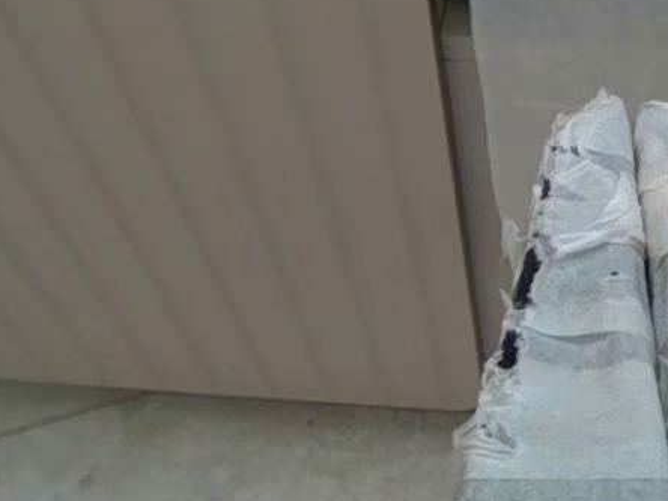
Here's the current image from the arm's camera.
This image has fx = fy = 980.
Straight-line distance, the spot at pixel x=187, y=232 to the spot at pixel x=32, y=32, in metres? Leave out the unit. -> 0.163
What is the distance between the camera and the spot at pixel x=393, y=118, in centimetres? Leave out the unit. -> 50.6
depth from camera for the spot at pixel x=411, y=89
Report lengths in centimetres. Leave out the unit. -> 48.7
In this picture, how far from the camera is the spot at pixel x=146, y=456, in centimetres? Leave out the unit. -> 84.5
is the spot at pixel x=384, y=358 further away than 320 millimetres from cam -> yep
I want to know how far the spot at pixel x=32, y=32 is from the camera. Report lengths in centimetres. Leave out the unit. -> 51.2
